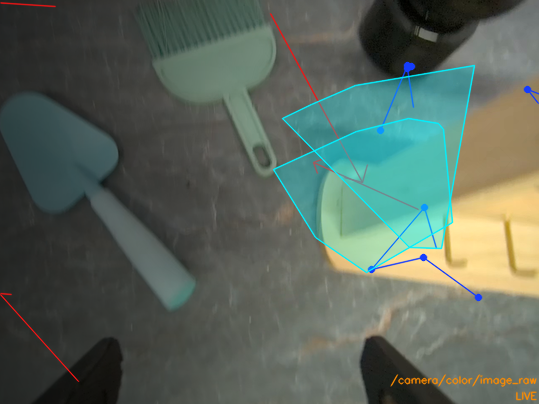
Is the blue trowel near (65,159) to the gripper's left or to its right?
left

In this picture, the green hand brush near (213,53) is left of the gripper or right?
left

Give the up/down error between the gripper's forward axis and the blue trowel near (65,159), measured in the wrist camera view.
up: 7 mm

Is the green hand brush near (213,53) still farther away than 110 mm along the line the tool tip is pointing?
yes

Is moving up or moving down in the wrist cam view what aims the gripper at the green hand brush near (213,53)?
up

